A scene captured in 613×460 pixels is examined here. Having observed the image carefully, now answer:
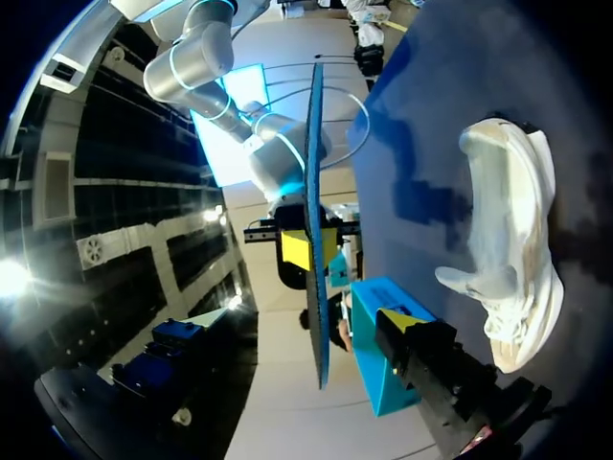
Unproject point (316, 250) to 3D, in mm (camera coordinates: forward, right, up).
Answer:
(118, 7, -9)

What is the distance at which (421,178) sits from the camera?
1.267 ft

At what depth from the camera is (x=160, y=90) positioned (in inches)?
9.51

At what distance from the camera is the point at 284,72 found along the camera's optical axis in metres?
1.728

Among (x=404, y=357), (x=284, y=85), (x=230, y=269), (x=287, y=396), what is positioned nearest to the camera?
(x=404, y=357)

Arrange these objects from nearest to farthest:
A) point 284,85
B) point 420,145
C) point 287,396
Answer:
point 420,145, point 287,396, point 284,85

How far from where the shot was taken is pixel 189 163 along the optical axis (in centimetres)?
431.8

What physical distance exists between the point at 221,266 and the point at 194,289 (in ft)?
4.303

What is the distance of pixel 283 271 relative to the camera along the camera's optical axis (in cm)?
26.2

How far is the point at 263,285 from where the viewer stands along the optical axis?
2.596 m

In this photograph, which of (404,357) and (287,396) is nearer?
(404,357)

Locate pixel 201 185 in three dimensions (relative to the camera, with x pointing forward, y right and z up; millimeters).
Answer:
(4855, -2784, 1331)

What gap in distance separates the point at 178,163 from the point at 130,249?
7.757 feet

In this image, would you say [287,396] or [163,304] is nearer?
[287,396]

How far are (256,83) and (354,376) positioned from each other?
2958 mm

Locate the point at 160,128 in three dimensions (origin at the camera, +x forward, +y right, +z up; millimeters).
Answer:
(3224, -3242, 2377)

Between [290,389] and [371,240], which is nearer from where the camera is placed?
[371,240]

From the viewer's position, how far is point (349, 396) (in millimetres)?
1549

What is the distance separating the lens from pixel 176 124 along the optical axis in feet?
12.205

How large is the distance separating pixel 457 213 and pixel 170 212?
4.779 metres

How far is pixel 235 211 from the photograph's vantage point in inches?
86.25

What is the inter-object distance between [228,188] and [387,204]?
1.873m

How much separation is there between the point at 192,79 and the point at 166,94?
0.072m
